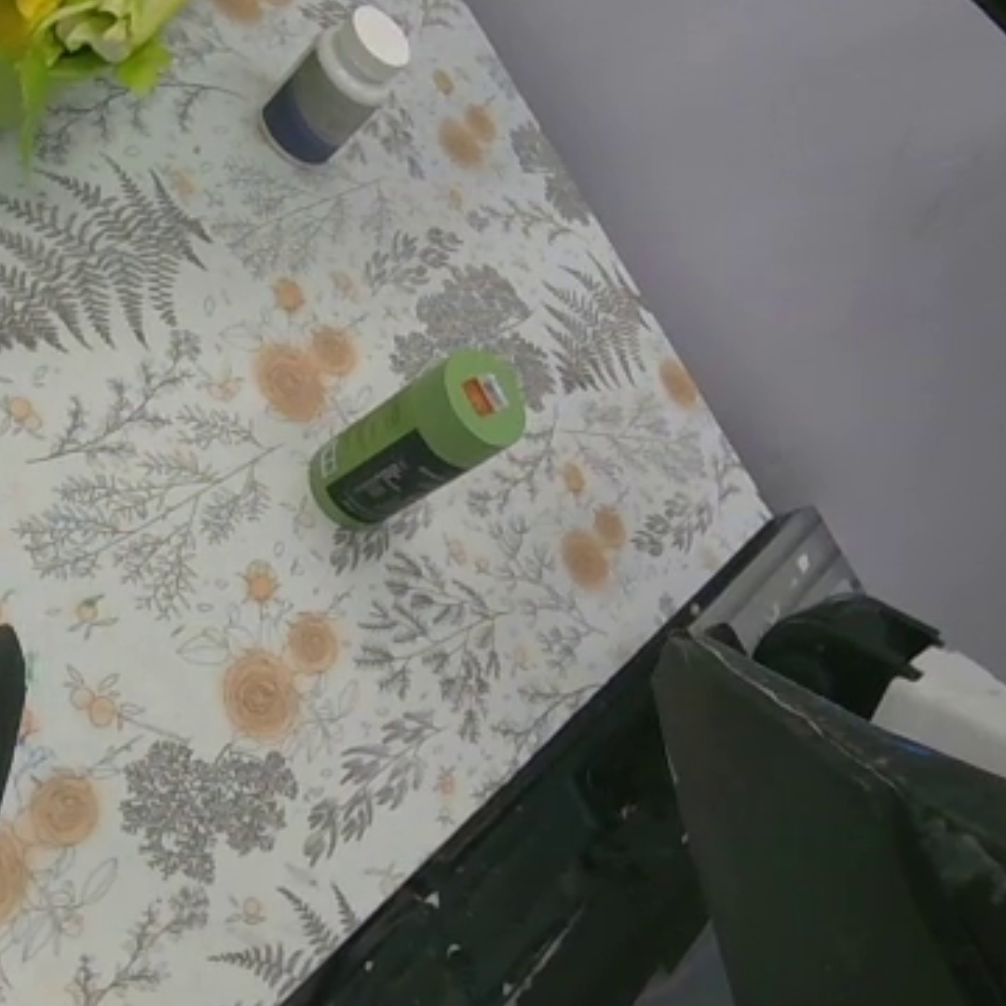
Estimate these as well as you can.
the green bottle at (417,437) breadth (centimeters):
4.8
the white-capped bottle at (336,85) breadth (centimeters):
4.6
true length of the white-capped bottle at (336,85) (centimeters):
9.2
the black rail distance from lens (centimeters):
54.9
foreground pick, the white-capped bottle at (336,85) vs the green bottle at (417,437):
green bottle
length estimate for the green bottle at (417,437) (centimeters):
11.7
